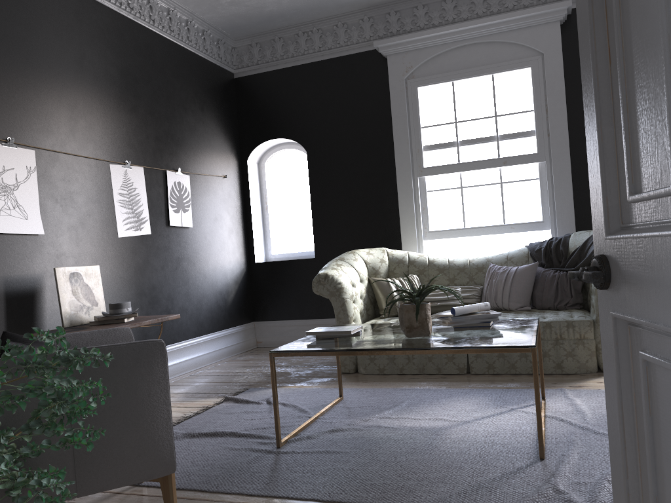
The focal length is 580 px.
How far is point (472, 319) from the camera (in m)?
3.720
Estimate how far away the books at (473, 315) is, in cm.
370.9
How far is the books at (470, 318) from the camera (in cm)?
371.3
